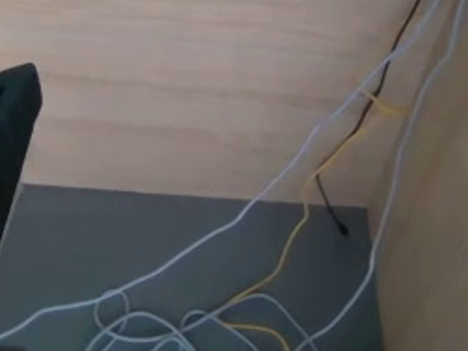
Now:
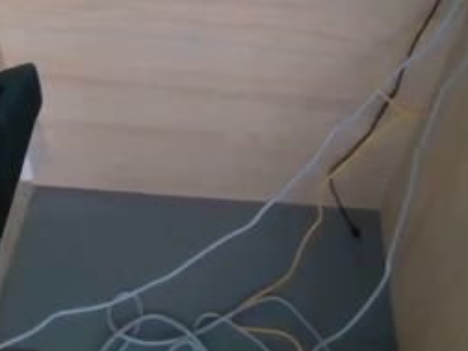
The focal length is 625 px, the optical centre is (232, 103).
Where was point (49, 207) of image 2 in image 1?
[37, 205]
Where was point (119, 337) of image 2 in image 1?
[106, 333]
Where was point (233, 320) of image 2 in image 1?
[219, 317]
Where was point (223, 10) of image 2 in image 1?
[206, 7]
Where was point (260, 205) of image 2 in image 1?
[245, 203]
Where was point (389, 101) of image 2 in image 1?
[373, 98]
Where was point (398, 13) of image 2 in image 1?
[379, 11]
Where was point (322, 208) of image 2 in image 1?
[308, 206]
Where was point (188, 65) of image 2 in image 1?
[173, 63]
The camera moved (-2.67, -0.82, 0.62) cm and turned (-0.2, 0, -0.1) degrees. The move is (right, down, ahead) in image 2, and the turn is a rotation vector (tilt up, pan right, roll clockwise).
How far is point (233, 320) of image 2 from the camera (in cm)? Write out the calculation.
In image 1: (219, 317)
Lens distortion: small
Corrected for the turn = (219, 317) rotated by (0.2, 0, 0.1) degrees = (219, 315)
Parallax in x = 219 - 233 = -14 px
Pixels from centre = 219 - 232 = -13 px
Depth = (focal length * move right - pixels from centre * move ahead) / parallax = (625 * (-2.67) - (-13) * 0.62) / (-14) = (-1668.75 - (-8.06)) / (-14) = -1660.69 / (-14) = 118.6 cm
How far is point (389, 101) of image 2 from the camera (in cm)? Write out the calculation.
In image 1: (373, 98)
Lens distortion: small
Corrected for the turn = (373, 98) rotated by (0.2, 0, 0.1) degrees = (373, 96)
Parallax in x = 373 - 389 = -16 px
Pixels from centre = 373 - 232 = 141 px
Depth = (focal length * move right - pixels from centre * move ahead) / parallax = (625 * (-2.67) - 141 * 0.62) / (-16) = (-1668.75 - 87.42) / (-16) = -1756.17 / (-16) = 109.8 cm
